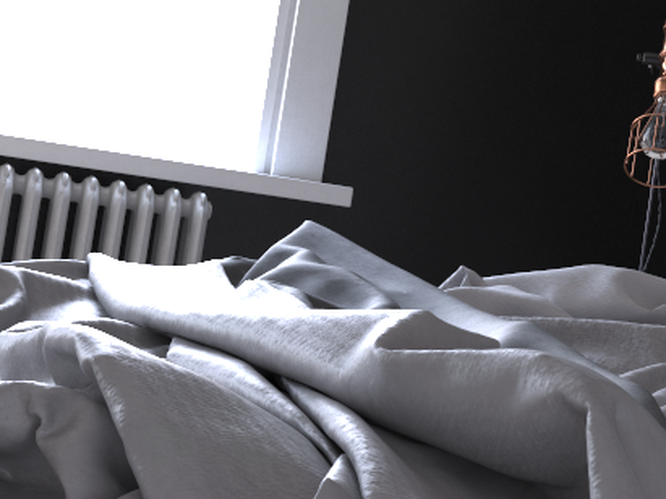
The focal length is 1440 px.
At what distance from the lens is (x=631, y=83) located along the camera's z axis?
550cm

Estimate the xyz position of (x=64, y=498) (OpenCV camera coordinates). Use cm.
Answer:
(-19, 18, 109)

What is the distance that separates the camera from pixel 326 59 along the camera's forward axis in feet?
16.5

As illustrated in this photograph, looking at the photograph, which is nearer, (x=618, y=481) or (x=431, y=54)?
(x=618, y=481)

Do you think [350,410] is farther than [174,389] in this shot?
Yes

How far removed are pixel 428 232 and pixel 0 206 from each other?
5.16ft

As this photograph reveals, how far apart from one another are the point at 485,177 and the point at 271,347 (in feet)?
13.6

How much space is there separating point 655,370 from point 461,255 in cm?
350

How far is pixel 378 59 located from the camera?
17.2 feet

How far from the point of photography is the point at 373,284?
2.19 m

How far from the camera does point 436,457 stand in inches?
44.7

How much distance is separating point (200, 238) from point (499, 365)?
3711mm

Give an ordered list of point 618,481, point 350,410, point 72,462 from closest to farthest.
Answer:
1. point 618,481
2. point 72,462
3. point 350,410

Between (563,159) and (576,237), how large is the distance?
31 cm

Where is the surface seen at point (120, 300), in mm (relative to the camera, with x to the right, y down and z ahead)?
(-253, 60, 1779)

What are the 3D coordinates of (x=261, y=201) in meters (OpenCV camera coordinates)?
(-0.25, -0.17, 5.17)

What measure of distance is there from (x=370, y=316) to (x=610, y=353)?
94cm

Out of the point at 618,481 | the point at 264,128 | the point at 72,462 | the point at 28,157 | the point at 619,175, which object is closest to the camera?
the point at 618,481

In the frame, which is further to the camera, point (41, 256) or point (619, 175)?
point (619, 175)

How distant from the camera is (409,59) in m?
5.27

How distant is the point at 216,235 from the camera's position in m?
5.13

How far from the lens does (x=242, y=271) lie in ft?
7.76

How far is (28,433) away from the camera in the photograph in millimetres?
1074
